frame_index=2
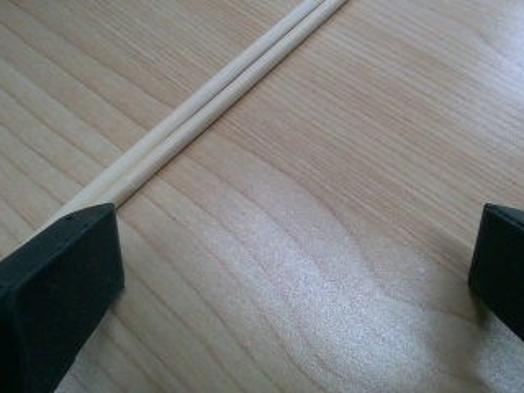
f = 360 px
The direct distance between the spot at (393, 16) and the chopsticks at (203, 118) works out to 90 millimetres.
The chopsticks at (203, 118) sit 123 millimetres from the camera.
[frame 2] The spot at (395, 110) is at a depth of 124 millimetres.
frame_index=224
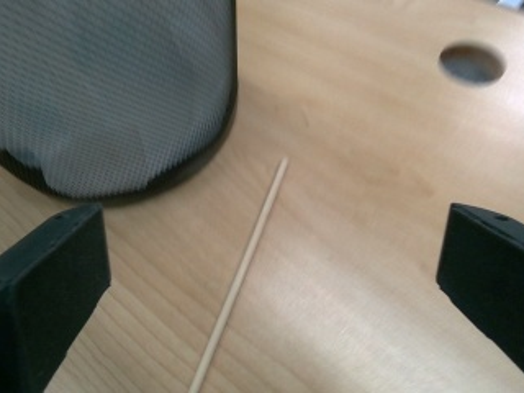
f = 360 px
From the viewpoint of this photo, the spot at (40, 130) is 174 millimetres away.
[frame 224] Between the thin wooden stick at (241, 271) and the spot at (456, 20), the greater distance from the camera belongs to the spot at (456, 20).
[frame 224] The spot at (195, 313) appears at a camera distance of 215 millimetres.
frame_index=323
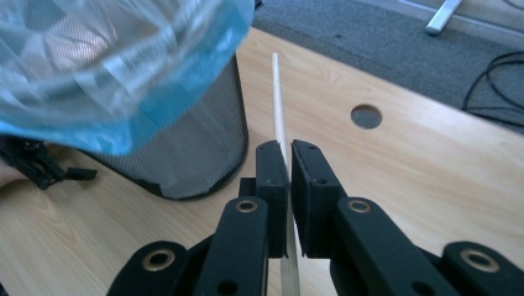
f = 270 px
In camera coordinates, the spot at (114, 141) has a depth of 177 millimetres.
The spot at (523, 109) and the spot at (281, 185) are 1512 millimetres apart.
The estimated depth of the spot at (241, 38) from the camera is 199 millimetres.
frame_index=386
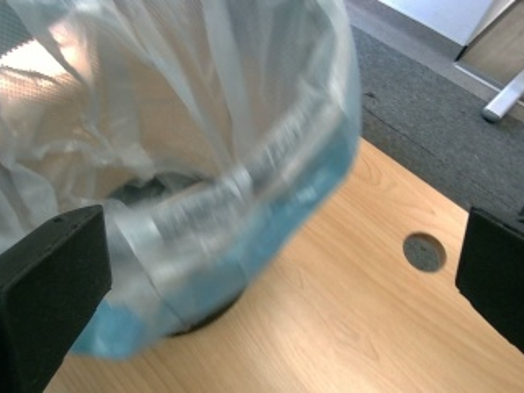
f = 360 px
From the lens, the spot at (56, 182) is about 306 millimetres away.
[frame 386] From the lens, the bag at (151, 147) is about 380 millimetres away.
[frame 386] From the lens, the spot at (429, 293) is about 390 millimetres away.
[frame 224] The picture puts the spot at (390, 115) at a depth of 281 millimetres.
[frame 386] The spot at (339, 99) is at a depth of 143 millimetres.
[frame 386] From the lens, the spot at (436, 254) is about 420 millimetres away.
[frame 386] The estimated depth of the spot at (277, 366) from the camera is 344 millimetres.
